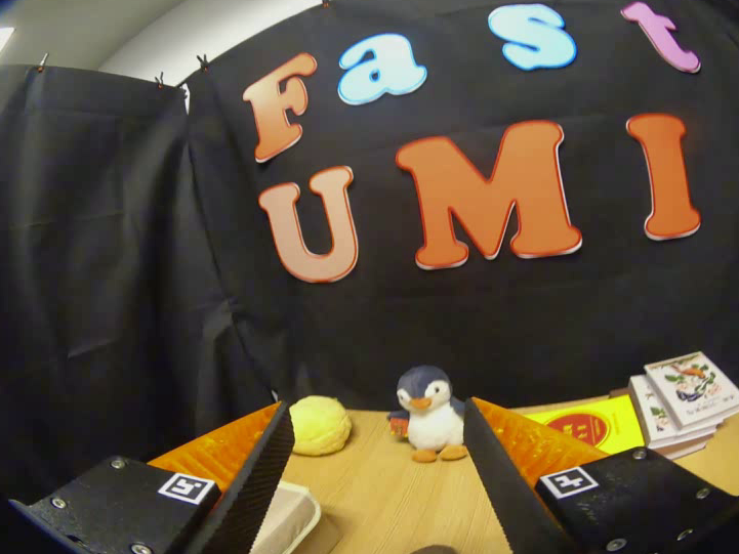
1. which one closer to camera, the yellow round plush at <320, 425> or the yellow leaflet at <584, 424>?
the yellow leaflet
2. Determine whether the wooden table at <379, 511> is located at a distance greater than 70 cm from the camera. Yes or no?
no
3. In the actual world, the wooden table at <379, 511> is how far from the yellow leaflet at <584, 424>?
roughly 39.7 cm
4. Need depth of the penguin plush at <430, 414> from the camera.
roughly 57.7 cm
